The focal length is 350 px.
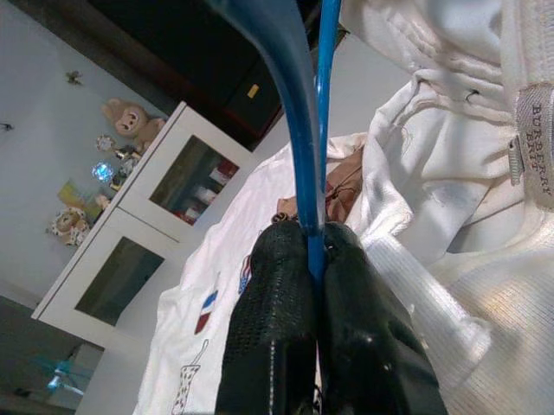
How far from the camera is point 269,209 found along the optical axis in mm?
432

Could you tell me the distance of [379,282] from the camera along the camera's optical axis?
0.071 metres

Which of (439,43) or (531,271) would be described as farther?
(439,43)

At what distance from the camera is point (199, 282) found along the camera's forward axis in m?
0.502

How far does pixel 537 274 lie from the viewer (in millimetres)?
117

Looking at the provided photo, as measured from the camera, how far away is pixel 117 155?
1.341 m

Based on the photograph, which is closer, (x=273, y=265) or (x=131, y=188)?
(x=273, y=265)

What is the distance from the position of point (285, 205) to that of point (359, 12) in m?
0.196

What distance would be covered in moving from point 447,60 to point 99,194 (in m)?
1.381

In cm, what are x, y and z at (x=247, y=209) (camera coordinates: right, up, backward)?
(-4.9, -0.5, -51.7)

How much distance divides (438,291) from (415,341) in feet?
0.133

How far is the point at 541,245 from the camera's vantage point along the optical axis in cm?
13.0

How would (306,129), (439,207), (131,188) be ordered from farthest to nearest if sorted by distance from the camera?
(131,188) → (439,207) → (306,129)

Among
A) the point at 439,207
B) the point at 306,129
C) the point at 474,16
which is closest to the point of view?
the point at 306,129

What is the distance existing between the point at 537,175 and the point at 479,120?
53 mm

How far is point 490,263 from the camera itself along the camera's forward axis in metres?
0.129

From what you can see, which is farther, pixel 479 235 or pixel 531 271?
pixel 479 235

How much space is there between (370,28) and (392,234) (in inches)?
4.78

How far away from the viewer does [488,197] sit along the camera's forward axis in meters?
0.175

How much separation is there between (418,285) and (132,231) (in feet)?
3.562

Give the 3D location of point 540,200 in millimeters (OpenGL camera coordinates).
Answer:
(108, 3, -145)

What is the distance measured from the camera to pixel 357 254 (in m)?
0.076

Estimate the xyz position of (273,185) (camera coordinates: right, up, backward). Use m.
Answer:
(-0.009, 0.028, -0.476)
